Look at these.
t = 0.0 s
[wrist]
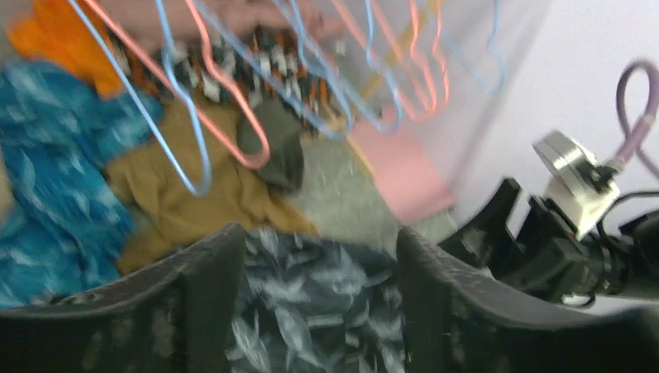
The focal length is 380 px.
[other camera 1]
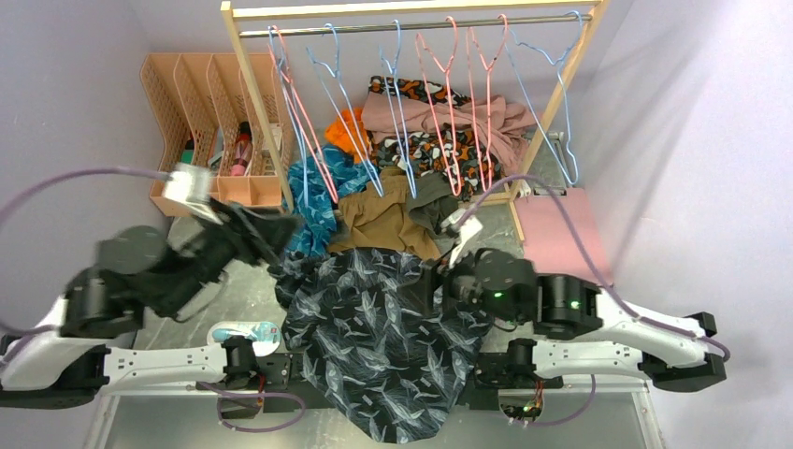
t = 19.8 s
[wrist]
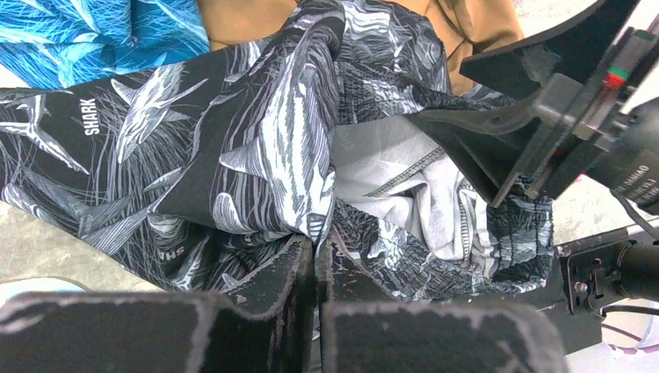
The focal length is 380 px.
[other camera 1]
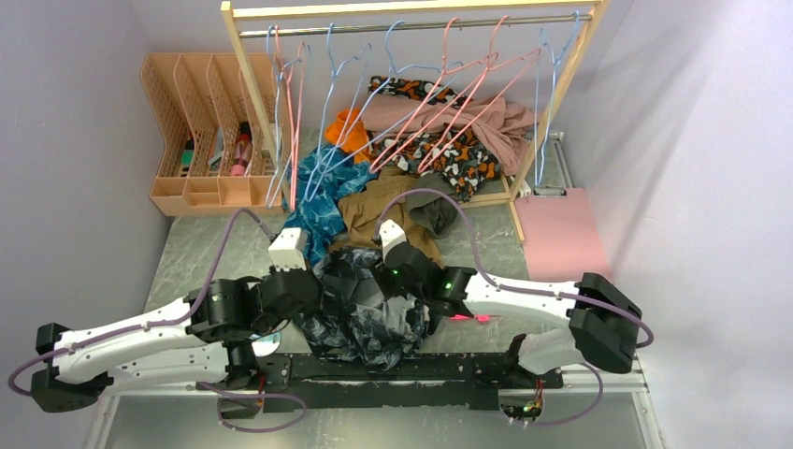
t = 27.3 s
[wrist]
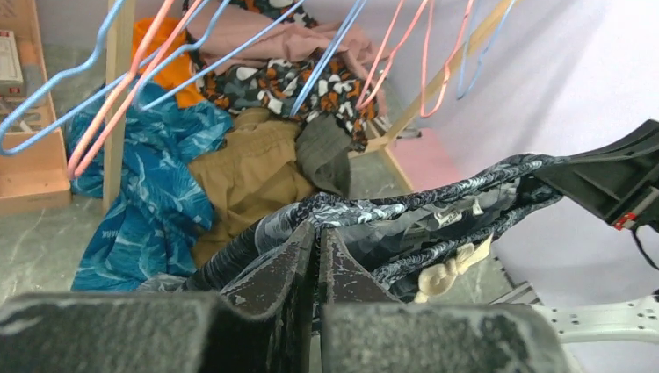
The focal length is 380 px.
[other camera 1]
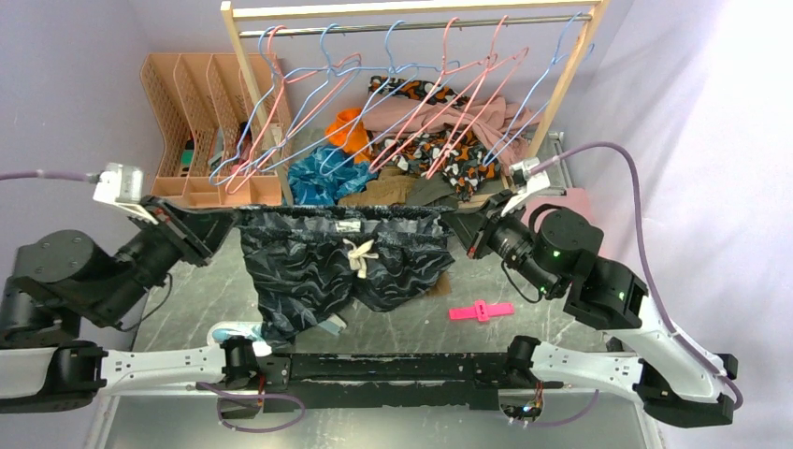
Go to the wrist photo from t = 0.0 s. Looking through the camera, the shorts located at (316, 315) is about fifty-two centimetres away.
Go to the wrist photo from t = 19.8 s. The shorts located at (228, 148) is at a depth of fifteen centimetres.
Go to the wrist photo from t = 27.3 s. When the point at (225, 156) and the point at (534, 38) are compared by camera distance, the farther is the point at (534, 38).
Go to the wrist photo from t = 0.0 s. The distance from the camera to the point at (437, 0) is sixty-one centimetres.
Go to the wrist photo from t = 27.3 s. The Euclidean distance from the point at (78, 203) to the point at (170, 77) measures twenty-eight centimetres.
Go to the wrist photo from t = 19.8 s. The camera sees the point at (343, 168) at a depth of twenty-nine centimetres.
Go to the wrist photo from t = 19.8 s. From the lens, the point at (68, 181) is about nineteen centimetres away.
